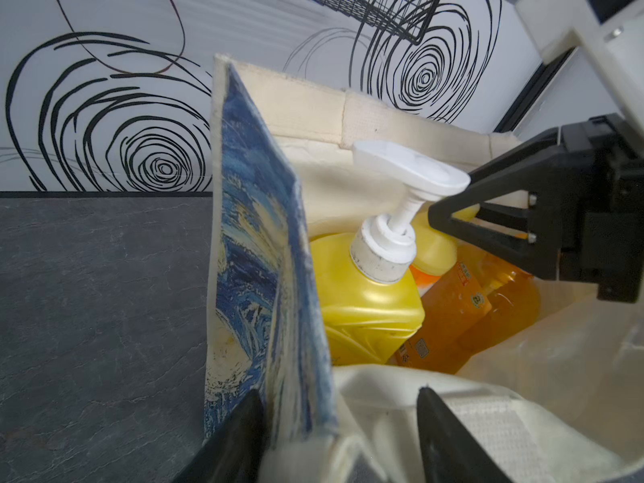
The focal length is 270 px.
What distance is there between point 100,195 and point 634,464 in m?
0.586

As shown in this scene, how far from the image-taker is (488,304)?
24.5 centimetres

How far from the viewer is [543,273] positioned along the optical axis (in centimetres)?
14.3

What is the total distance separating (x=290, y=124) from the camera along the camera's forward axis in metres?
0.157

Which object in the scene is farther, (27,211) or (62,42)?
(27,211)

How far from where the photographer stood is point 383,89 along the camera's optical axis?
1.682 ft

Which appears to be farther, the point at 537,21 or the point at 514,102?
the point at 514,102

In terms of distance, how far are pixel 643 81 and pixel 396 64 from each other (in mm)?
453

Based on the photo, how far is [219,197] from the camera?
5.83 inches

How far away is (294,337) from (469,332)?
0.257m

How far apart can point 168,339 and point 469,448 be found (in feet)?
1.087

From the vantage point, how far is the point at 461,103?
598 millimetres

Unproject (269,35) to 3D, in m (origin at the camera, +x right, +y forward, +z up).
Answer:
(-0.073, 0.397, 0.278)

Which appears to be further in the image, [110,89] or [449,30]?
[449,30]

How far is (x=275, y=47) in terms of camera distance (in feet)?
1.345

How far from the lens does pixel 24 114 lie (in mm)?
368

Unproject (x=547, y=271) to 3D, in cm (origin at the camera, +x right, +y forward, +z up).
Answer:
(12.5, 14.1, -1.5)

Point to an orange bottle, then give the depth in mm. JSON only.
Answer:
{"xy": [490, 309], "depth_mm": 244}
